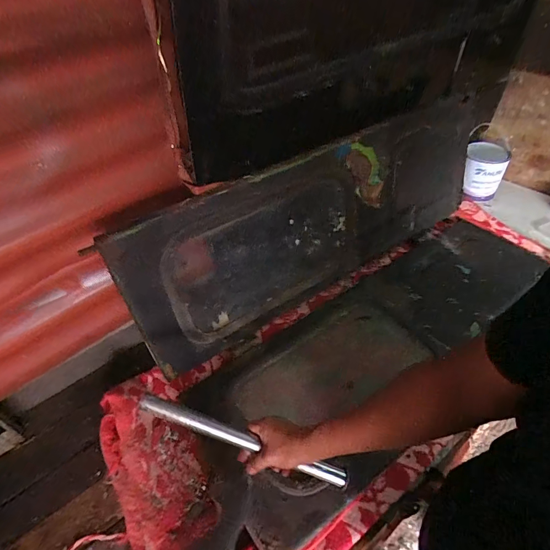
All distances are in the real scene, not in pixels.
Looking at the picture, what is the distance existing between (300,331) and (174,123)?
0.513 meters

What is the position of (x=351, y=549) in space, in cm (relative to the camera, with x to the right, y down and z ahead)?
(12.6, 45.3, 59.3)

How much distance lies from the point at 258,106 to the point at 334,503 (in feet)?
2.326

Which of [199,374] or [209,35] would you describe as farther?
[199,374]

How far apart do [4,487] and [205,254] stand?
581mm

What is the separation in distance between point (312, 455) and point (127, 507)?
15.07 inches

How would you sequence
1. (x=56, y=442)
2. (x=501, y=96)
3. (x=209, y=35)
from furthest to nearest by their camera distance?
(x=501, y=96) → (x=56, y=442) → (x=209, y=35)

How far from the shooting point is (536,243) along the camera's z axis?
1035 millimetres

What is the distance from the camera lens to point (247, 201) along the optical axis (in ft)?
2.204

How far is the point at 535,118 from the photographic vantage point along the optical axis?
1.154 m

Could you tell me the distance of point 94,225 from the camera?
58.9cm

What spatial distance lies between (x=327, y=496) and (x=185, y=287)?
44.5 cm

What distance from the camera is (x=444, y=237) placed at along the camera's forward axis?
104.0 centimetres

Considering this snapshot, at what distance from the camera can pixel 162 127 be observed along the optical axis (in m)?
0.602

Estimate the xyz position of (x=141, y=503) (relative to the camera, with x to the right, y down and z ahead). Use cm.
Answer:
(-23.7, 40.6, 63.8)

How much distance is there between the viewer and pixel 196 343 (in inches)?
29.62

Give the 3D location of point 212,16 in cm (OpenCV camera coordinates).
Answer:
(-9.2, -37.9, 52.7)

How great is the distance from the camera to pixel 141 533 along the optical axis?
2.003 ft

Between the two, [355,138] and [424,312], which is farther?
[424,312]

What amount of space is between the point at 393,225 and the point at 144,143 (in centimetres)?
69.3

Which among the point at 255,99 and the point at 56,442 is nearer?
the point at 255,99

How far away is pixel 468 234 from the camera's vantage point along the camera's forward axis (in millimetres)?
1052

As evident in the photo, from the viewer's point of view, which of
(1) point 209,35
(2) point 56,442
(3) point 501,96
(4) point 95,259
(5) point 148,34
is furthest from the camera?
(3) point 501,96
